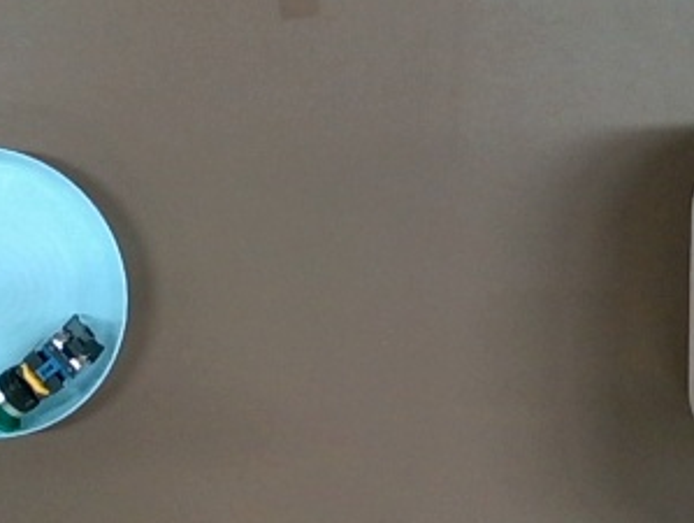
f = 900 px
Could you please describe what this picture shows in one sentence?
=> A light blue plate holding a small dark item with blue, yellow and green parts sits at the left of a plain brownish surface, with the edge of a pale object just visible at the right.
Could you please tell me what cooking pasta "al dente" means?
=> Cooked until still slightly firm.
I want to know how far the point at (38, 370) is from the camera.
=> 523 millimeters
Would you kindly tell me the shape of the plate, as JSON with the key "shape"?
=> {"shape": "round"}
